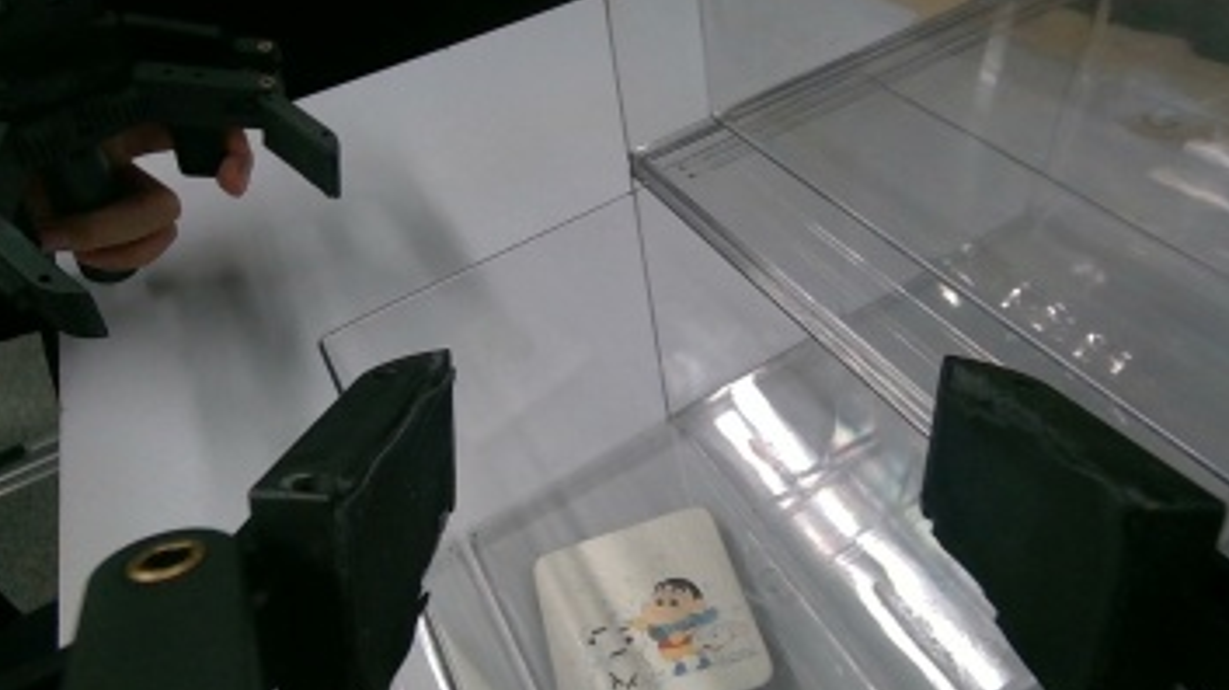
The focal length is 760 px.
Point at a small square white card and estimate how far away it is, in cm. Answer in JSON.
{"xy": [656, 646], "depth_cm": 21.9}
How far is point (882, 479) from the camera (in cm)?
24.7
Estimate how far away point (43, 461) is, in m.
1.315
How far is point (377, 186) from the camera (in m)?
0.414
